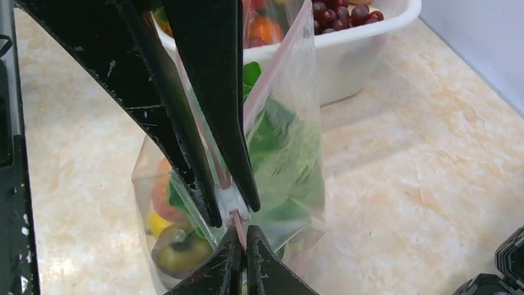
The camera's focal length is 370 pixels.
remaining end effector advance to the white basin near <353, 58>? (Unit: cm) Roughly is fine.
roughly 34 centimetres
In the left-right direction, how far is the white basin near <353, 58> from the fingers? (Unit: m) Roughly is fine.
right by 0.13 metres
